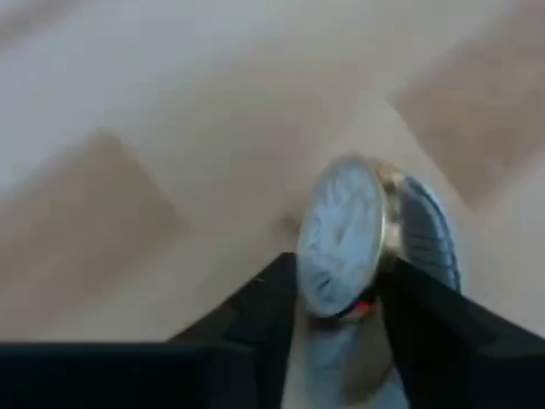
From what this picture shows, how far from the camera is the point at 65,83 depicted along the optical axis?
0.112 m

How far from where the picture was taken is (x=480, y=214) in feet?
0.377

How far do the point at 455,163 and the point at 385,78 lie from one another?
0.036 meters

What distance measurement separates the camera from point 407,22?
11.8 cm

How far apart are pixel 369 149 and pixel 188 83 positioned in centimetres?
5.9

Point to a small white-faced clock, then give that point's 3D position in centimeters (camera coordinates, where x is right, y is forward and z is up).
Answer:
(339, 237), at (1.7, 9.2, -0.8)

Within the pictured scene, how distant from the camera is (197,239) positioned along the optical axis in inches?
4.37

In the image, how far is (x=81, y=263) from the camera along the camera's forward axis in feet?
0.359

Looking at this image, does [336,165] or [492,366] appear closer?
[492,366]

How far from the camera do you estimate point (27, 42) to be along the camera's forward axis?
0.370ft

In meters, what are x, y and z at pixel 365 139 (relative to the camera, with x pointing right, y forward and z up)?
(0.030, 0.115, 0.020)

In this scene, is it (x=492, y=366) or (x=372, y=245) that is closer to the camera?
(x=492, y=366)

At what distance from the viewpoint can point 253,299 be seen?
0.076m

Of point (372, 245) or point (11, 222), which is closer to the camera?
point (372, 245)

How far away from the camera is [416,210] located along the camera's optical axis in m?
0.096

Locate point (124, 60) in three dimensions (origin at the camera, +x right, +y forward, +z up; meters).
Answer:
(-0.044, 0.114, 0.042)

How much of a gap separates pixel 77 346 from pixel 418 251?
8.3cm

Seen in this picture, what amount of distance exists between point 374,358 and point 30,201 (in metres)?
0.107
